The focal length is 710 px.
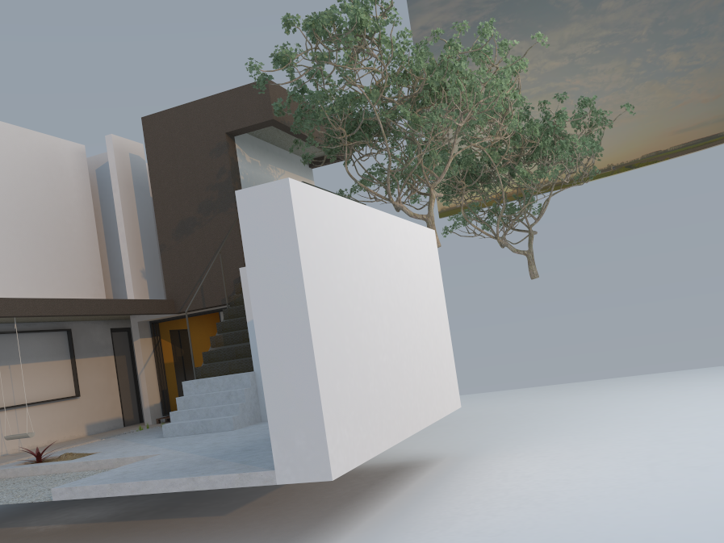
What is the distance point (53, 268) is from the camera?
524 inches

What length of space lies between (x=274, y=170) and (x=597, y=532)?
1081 centimetres

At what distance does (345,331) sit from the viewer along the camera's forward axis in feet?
20.0

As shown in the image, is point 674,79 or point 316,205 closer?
point 316,205

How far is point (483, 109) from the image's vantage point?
12.2 meters

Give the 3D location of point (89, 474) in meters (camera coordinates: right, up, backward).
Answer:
(-3.07, -2.28, -7.87)

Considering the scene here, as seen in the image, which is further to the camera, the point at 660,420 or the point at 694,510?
the point at 660,420

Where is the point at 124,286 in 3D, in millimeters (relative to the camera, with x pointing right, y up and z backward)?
(-5029, -312, -15112)

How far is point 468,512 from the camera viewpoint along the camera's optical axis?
6276 mm

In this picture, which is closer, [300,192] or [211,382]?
[300,192]

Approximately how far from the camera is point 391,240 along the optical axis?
7.72m

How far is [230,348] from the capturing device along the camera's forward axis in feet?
35.6

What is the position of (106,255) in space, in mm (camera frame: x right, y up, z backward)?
(-5476, 339, -15313)

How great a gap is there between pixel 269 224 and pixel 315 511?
3249mm

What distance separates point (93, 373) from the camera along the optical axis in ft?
45.0

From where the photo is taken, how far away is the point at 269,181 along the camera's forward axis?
14.3 metres

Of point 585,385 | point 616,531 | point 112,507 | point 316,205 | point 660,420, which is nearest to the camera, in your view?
point 616,531

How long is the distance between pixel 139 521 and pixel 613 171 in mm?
17452

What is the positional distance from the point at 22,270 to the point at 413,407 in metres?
8.48

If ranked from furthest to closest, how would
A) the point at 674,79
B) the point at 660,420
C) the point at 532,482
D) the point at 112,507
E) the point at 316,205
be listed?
1. the point at 674,79
2. the point at 660,420
3. the point at 112,507
4. the point at 532,482
5. the point at 316,205

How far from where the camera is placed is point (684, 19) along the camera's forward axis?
19760 millimetres

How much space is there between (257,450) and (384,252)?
2380 mm

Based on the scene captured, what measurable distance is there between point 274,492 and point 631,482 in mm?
4191
